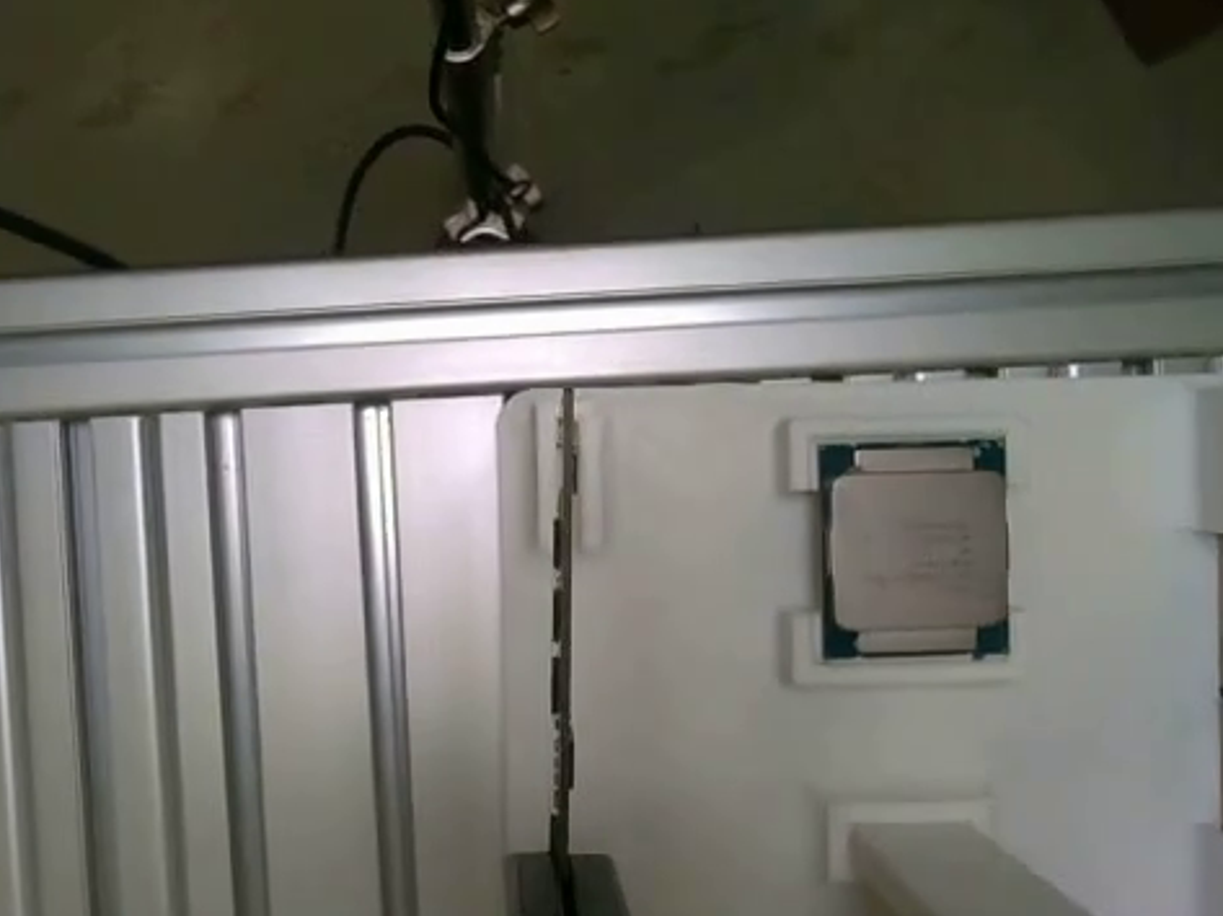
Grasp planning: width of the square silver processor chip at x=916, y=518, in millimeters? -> 42 millimeters
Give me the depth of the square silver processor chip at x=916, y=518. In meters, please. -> 0.241 meters
